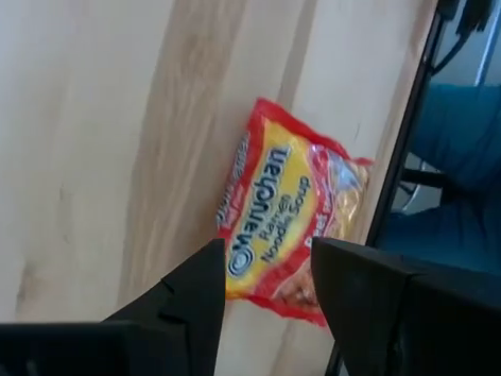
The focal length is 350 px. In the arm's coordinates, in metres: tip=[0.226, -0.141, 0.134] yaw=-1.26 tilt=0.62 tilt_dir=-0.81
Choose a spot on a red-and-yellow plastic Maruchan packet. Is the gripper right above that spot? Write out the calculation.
Red-and-yellow plastic Maruchan packet: pixel (293, 192)
Going straight down, the gripper lands at: (141, 209)
Gap right in the picture: about 0.092 m
Gap up in the picture: about 0.009 m
Picture right, in the arm's axes = (cos(yaw), sin(yaw)) = (cos(-1.26), sin(-1.26)) = (0.306, -0.952)
Picture up, in the arm's axes = (-sin(yaw), cos(yaw)) = (0.952, 0.306)
Move = gap right * picture right + gap up * picture up = 0.092 * (0.306, -0.952) + 0.009 * (0.952, 0.306) = (0.037, -0.085) m
New position = tip + move = (0.226, -0.141) + (0.037, -0.085) = (0.263, -0.226) m
Length of the move = sqrt(0.037^2 + (-0.085)^2) = 0.093 m
Lined up (within 0.02 m)? 0.093 >= 0.02, so no
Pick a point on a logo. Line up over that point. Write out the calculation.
Logo: pixel (241, 259)
Going straight down, the gripper lands at: (141, 209)
Gap right in the picture: about 0.059 m
Gap up in the picture: about -0.036 m
Picture right, in the arm's axes = (cos(yaw), sin(yaw)) = (cos(-1.26), sin(-1.26)) = (0.306, -0.952)
Picture up, in the arm's axes = (-sin(yaw), cos(yaw)) = (0.952, 0.306)
Move = gap right * picture right + gap up * picture up = 0.059 * (0.306, -0.952) + (-0.036) * (0.952, 0.306) = (-0.016, -0.067) m
New position = tip + move = (0.226, -0.141) + (-0.016, -0.067) = (0.210, -0.208) m
Length of the move = sqrt((-0.016)^2 + (-0.067)^2) = 0.069 m
Already lined up (within 0.02 m)? 0.069 >= 0.02, so no
